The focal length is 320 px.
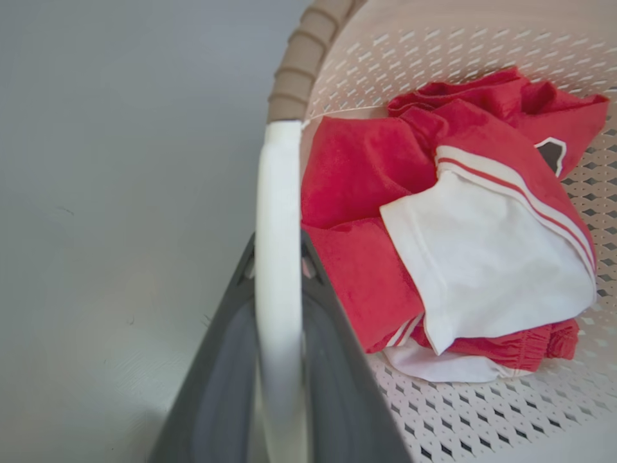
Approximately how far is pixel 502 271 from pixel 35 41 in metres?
0.45

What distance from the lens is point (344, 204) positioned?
0.18 metres

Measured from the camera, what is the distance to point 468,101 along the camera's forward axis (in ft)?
0.62

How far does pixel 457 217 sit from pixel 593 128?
4.75 inches

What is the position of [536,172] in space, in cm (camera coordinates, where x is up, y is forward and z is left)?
(3.3, 18.8, -12.8)

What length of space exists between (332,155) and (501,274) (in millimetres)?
115

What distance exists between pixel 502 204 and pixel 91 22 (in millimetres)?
404

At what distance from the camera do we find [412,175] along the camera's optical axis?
0.581 ft

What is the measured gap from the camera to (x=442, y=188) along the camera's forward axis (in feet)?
0.54

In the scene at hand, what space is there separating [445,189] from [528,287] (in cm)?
8.2

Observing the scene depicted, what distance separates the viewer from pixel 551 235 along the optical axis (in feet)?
0.61

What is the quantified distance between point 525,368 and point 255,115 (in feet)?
0.95

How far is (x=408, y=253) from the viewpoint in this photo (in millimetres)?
173

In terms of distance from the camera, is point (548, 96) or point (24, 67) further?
point (24, 67)

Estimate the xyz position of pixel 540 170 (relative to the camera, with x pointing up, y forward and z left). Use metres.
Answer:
(0.035, 0.190, -0.132)

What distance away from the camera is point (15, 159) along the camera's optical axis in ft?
0.85

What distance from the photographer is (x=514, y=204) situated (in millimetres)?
175

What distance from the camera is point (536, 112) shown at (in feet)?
0.66

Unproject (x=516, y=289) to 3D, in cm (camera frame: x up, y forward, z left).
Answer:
(-3.3, 19.0, -11.7)

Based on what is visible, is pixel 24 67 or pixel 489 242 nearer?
pixel 489 242

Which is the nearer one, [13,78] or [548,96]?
[548,96]
